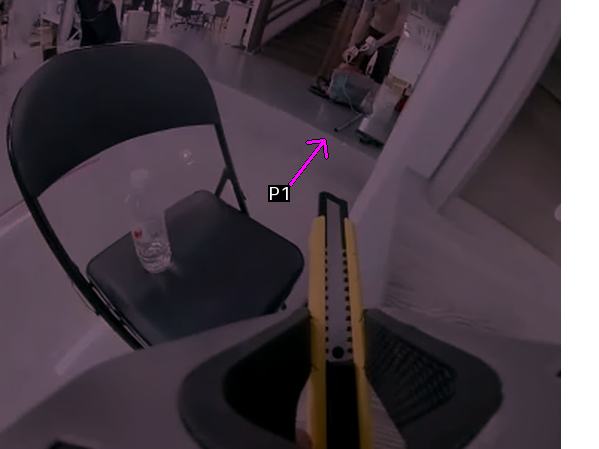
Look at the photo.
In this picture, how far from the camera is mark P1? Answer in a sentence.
I'd estimate 154 cm.

